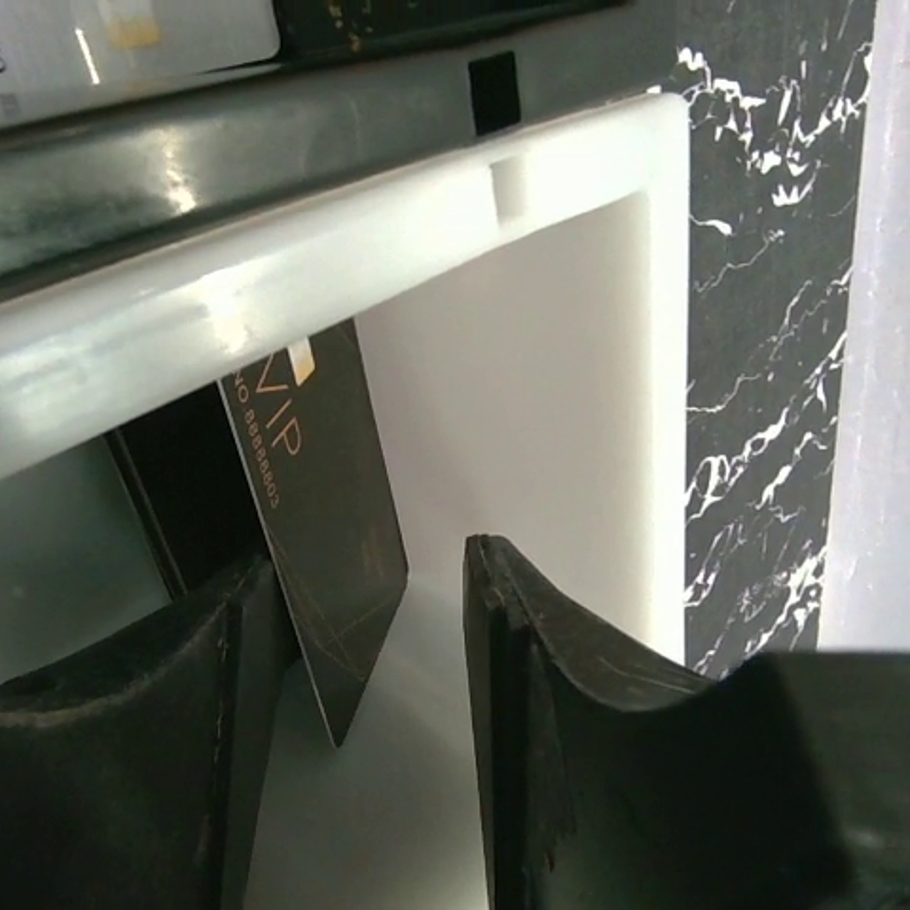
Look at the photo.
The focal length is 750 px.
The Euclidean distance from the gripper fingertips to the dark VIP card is 3 cm.
